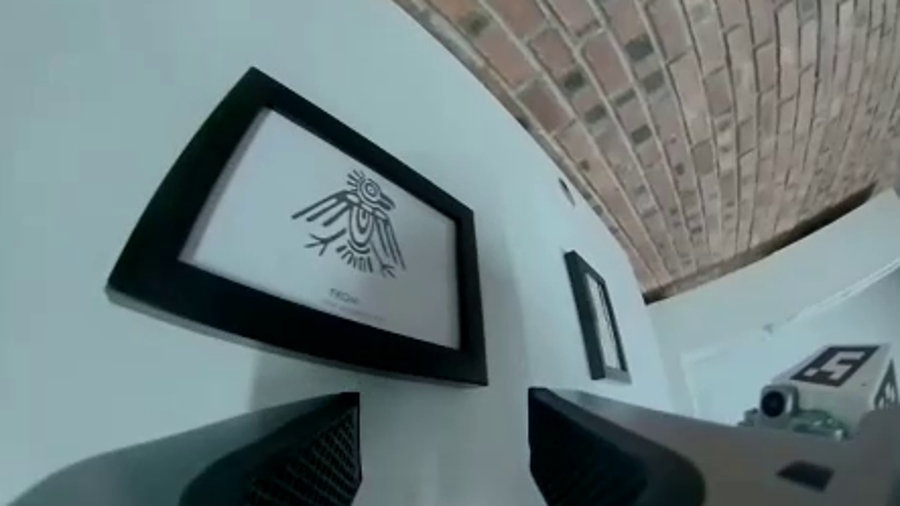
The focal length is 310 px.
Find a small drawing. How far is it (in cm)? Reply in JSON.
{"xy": [358, 210], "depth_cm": 13.8}
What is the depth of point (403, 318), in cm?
13.1
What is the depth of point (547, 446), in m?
0.075
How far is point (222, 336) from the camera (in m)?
0.084
